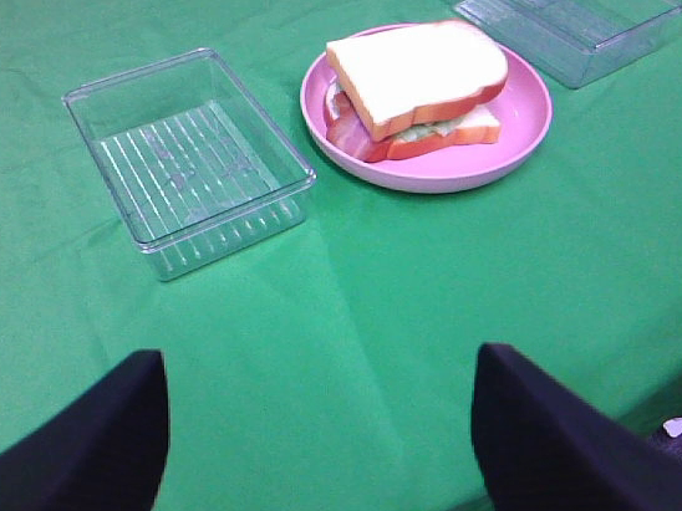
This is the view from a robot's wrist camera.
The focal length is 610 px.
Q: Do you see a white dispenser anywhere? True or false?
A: False.
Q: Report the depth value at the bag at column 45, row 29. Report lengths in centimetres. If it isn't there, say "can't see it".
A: can't see it
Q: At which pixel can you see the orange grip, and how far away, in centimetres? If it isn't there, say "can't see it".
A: can't see it
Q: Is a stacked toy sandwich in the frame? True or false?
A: True.
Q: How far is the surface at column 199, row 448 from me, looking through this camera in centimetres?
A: Around 36.3 cm.
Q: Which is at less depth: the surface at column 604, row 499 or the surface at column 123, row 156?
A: The surface at column 604, row 499.
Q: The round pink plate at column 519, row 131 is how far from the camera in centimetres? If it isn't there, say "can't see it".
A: Around 52.5 cm.
